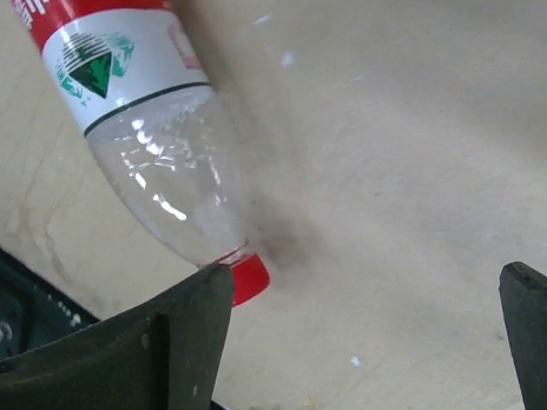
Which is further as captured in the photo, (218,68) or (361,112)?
(218,68)

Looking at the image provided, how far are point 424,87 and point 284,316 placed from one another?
153 millimetres

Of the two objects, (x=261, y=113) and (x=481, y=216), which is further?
(x=261, y=113)

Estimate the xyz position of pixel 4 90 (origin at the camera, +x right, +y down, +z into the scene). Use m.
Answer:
(-0.170, -0.074, 0.365)

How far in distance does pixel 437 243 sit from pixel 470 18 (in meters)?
0.101

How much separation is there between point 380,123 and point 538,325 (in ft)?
0.464

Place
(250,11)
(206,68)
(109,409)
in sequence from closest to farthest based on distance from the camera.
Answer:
(109,409)
(250,11)
(206,68)

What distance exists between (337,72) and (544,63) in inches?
3.58

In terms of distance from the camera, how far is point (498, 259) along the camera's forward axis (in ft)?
0.717

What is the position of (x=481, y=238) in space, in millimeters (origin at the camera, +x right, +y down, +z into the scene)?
(95, 15, 220)

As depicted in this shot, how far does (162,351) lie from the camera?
0.339 ft

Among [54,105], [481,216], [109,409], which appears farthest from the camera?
[54,105]

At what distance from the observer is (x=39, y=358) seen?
88 mm

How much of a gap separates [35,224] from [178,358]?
12.44 inches

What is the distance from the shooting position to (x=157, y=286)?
0.345 meters

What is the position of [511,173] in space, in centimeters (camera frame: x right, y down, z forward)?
(10.2, -1.4, 20.5)

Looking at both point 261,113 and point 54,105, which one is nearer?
point 261,113

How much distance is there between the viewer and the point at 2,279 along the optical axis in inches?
16.60

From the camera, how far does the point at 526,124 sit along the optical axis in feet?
0.644

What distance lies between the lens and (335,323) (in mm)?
278

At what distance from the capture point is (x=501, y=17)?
19.1 cm

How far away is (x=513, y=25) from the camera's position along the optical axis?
0.189m

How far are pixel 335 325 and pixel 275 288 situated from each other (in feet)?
0.134
